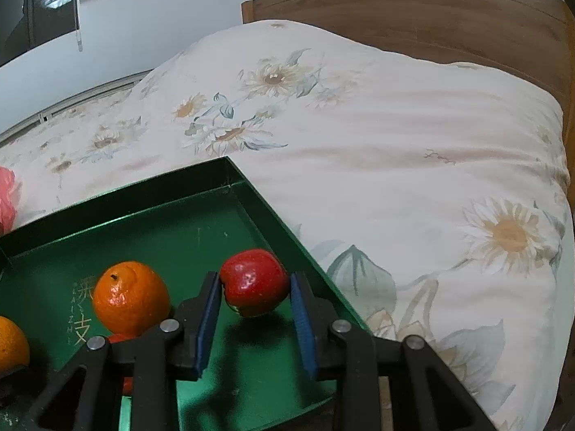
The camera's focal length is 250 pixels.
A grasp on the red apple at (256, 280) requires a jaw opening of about 0.029 m.
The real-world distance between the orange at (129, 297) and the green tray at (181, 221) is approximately 0.111 m.
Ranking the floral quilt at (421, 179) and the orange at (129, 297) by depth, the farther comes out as the floral quilt.
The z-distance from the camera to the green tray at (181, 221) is 0.212 m.
